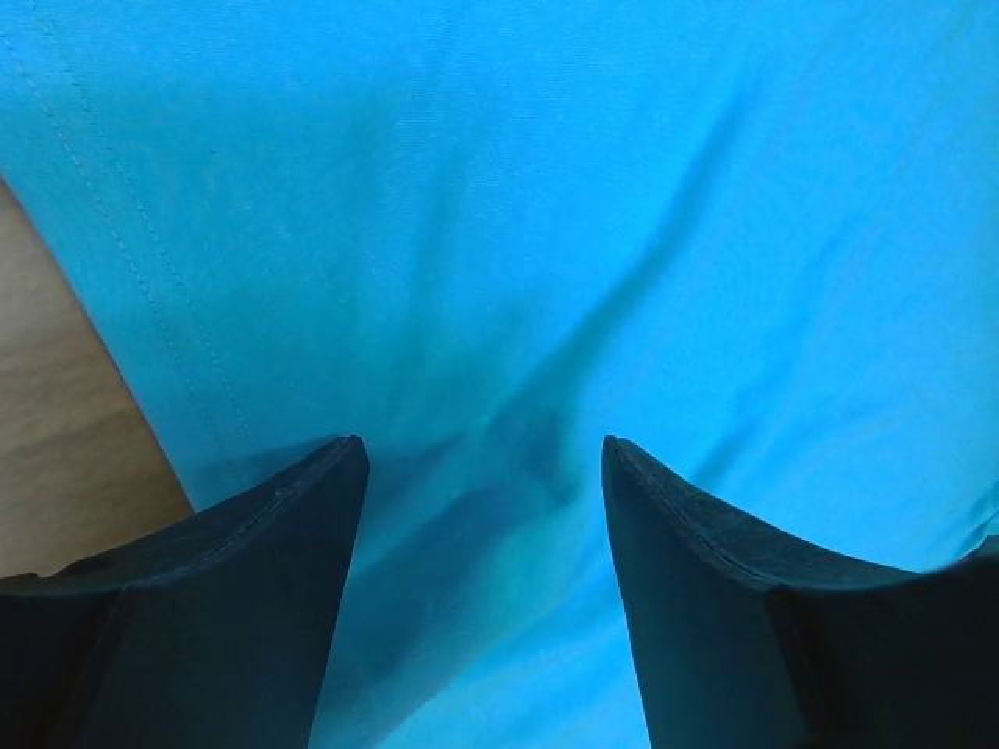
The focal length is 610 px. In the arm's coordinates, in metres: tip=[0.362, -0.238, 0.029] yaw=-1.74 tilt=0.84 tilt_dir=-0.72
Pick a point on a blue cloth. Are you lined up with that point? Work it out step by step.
Blue cloth: at (476, 234)
Going straight down, the gripper lands at: (448, 432)
Gap right in the image: about 0.008 m
Gap up in the image: about 0.052 m
Image right, in the arm's axes = (cos(yaw), sin(yaw)) = (cos(-1.74), sin(-1.74)) = (-0.168, -0.986)
Image up, in the arm's axes = (-sin(yaw), cos(yaw)) = (0.986, -0.168)
Move = gap right * image right + gap up * image up = 0.008 * (-0.168, -0.986) + 0.052 * (0.986, -0.168) = (0.050, -0.017) m
Target = tip + move = (0.362, -0.238) + (0.050, -0.017) = (0.412, -0.255) m
Length of the move = sqrt(0.050^2 + (-0.017)^2) = 0.053 m
Lined up (within 0.02 m)? 0.053 >= 0.02, so no
